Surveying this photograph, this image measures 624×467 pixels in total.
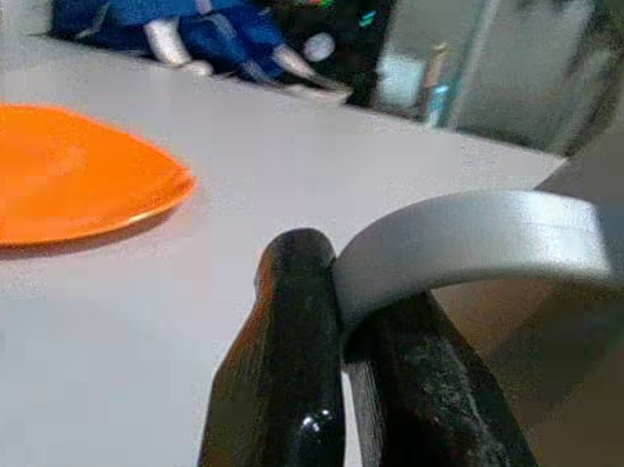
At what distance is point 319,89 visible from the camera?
33.73 inches

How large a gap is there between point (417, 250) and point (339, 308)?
0.54 inches

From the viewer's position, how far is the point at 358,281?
0.238 feet

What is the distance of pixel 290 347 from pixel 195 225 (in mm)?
259

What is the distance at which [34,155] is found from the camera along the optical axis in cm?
35.5

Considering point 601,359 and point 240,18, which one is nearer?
point 601,359

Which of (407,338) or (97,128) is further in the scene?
(97,128)

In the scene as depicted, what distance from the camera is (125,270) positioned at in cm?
25.5

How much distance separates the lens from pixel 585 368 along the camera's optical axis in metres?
0.07

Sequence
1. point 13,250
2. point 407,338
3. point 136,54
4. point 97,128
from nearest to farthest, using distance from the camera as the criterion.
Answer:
point 407,338, point 13,250, point 97,128, point 136,54

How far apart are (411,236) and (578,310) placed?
0.03 meters

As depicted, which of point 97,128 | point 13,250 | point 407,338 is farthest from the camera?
point 97,128

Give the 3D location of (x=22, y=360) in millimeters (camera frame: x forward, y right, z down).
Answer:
(187, -106, 47)

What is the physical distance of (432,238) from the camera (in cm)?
6.9

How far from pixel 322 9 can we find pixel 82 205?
808mm

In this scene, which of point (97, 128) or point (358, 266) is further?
point (97, 128)

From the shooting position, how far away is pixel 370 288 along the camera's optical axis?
0.233ft

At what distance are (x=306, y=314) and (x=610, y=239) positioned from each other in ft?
0.13

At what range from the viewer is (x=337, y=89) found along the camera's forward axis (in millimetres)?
847

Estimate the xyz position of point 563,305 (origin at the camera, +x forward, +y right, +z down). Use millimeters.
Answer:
(77, 37, 11)

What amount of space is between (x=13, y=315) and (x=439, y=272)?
0.20 metres

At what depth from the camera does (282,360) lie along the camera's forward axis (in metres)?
0.06

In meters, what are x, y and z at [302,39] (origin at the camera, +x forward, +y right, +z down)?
(0.996, -0.017, -0.373)
